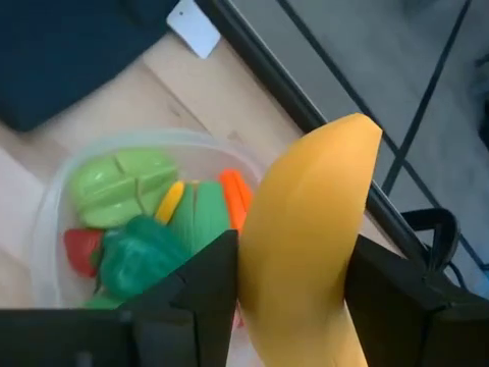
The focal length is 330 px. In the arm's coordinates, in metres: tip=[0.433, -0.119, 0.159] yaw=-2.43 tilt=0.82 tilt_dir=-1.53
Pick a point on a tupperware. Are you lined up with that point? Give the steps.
Tupperware: at (46, 229)
Where the gripper would land if lowered straight down: (178, 254)
Offset right in the picture ≈ -0.067 m
Offset up in the picture ≈ 0.013 m
Picture right, in the arm's axes = (cos(yaw), sin(yaw)) = (cos(-2.43), sin(-2.43)) = (-0.757, -0.653)
Picture up, in the arm's axes = (-sin(yaw), cos(yaw)) = (0.653, -0.757)
Move = offset right × picture right + offset up × picture up = -0.067 × (-0.757, -0.653) + 0.013 × (0.653, -0.757) = (0.059, 0.034) m
Goal = tip + move = (0.433, -0.119) + (0.059, 0.034) = (0.492, -0.085) m
Distance to move = √(0.059² + 0.034²) = 0.068 m
Lined up (within 0.02 m)? 0.068 ≥ 0.02, so no
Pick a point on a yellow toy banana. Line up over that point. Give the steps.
Yellow toy banana: at (308, 224)
Where the gripper would land if lowered straight down: (178, 254)
Offset right in the picture ≈ -0.014 m, after correcting for the viewing angle (in raw pixels, the point is right of the landing spot)
Offset up in the picture ≈ 0.002 m
Picture right, in the arm's axes = (cos(yaw), sin(yaw)) = (cos(-2.43), sin(-2.43)) = (-0.757, -0.653)
Picture up, in the arm's axes = (-sin(yaw), cos(yaw)) = (0.653, -0.757)
Move = offset right × picture right + offset up × picture up = -0.014 × (-0.757, -0.653) + 0.002 × (0.653, -0.757) = (0.012, 0.008) m
Goal = tip + move = (0.433, -0.119) + (0.012, 0.008) = (0.445, -0.111) m
Distance to move = √(0.012² + 0.008²) = 0.014 m
Lined up before the move (within 0.02 m)? 0.014 < 0.02, so yes
